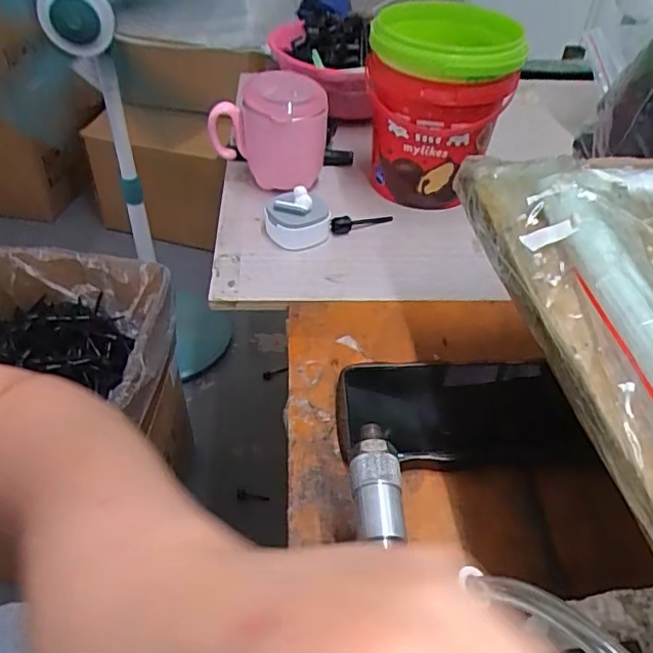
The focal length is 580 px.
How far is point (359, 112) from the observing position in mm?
691

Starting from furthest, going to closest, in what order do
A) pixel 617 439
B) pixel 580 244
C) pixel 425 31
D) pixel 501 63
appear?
pixel 425 31
pixel 501 63
pixel 580 244
pixel 617 439

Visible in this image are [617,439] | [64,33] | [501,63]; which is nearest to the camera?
[617,439]

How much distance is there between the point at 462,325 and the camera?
17.46 inches

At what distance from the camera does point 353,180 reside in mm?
621

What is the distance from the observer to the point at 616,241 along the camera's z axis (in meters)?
0.27

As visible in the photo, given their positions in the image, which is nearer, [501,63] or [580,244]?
[580,244]

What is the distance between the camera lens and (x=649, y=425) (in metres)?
0.20

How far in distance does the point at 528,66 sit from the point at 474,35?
1.285 feet

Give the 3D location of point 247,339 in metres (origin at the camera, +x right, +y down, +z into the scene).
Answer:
(-0.194, 0.031, 1.412)

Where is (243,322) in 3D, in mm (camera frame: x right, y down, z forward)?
(-199, -9, 1380)

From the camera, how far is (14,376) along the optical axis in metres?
0.28

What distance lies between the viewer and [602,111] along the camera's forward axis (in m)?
0.50

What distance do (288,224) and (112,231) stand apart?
141.0 centimetres

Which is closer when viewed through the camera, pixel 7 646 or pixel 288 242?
pixel 7 646

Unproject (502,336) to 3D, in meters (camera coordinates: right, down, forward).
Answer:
(0.128, 0.007, 0.423)

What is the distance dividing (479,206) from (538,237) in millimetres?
54

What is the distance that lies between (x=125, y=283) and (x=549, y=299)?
31.22 inches

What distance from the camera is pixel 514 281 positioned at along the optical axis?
28.6cm

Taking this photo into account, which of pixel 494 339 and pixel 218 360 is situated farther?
pixel 218 360

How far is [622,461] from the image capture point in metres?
0.20

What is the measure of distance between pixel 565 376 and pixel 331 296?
0.26m

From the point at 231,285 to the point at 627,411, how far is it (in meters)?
0.33
